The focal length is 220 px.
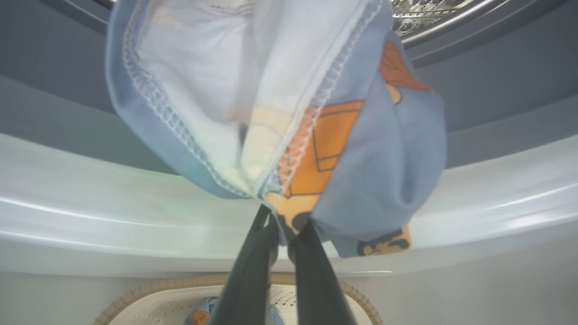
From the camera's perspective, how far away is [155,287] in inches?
7.86

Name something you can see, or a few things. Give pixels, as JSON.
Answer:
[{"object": "grey rubber ring", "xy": [496, 90]}, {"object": "steel drum", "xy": [429, 13]}]

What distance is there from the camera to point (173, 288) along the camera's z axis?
0.660 ft

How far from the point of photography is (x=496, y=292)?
426mm

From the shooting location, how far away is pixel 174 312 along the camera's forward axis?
0.229m

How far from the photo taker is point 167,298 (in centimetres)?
20.7

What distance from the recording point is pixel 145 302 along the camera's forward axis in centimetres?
19.6
